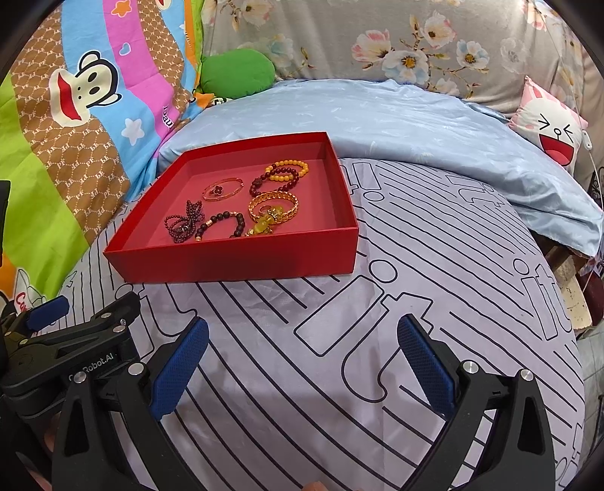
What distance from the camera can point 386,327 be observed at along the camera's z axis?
0.522ft

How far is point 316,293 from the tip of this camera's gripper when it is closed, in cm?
5.7

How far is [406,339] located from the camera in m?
0.10

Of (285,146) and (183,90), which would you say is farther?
(183,90)

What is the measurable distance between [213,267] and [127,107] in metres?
0.46

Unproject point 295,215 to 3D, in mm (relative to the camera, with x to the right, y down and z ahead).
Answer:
(-8, -43, 256)

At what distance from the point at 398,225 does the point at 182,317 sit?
0.23 metres

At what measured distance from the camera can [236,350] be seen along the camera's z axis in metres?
0.16

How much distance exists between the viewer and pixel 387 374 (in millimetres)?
135

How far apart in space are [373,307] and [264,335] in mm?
84

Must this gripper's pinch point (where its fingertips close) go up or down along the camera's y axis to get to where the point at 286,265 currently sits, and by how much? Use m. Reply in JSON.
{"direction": "up", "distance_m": 0.027}

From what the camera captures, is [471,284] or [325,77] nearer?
[471,284]

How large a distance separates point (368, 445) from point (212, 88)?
1071 millimetres

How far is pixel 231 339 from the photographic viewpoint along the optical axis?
16.2 cm

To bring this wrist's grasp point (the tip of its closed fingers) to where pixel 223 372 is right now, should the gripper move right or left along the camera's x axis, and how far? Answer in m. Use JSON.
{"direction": "left", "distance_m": 0.058}

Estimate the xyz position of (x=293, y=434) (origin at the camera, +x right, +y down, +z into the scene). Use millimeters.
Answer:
(-6, 112, 114)

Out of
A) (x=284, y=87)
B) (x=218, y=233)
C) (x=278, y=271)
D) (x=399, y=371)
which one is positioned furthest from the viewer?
(x=284, y=87)

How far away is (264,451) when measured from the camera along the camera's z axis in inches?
4.16

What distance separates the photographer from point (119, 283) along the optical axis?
0.674 feet

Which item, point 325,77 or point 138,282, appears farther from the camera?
point 325,77

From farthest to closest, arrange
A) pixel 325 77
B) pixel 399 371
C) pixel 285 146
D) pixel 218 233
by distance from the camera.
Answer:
pixel 325 77 > pixel 285 146 > pixel 218 233 > pixel 399 371

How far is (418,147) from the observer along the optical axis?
1.073 feet

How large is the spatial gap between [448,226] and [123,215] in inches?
18.78

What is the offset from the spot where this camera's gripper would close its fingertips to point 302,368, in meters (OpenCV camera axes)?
(-0.002, 0.040, 0.015)

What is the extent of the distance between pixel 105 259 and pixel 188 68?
2.186 feet

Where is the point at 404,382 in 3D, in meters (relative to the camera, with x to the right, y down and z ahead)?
(0.067, 0.086, 0.129)

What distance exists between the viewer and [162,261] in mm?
177
